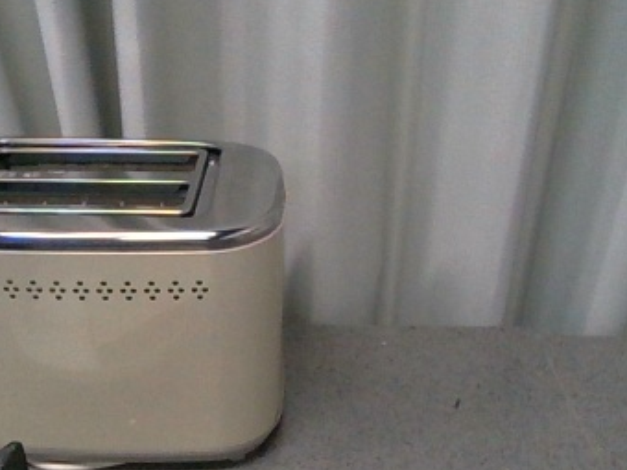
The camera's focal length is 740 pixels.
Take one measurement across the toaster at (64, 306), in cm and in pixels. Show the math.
Actual span ≈ 22.2 cm
Edge pixels: (64, 139), (64, 461)
Span in the image = 461 - 139 = 322 px
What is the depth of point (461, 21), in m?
0.548
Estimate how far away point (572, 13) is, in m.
0.544
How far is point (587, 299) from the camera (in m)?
0.656
